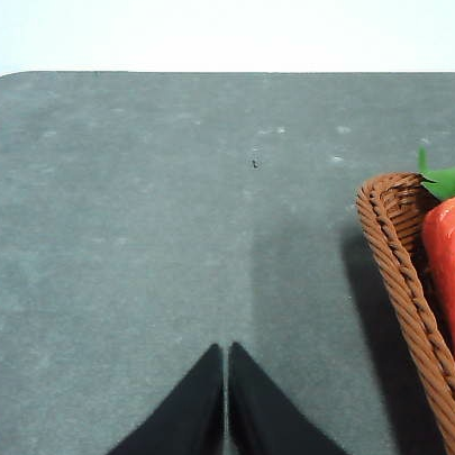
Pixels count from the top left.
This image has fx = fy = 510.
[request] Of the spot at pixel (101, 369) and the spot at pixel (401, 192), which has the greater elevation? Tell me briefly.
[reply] It's the spot at pixel (401, 192).
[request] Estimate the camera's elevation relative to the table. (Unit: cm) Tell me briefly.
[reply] It's 21.1 cm up.
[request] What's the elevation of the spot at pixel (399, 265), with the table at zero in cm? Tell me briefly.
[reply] Its height is 6.5 cm.
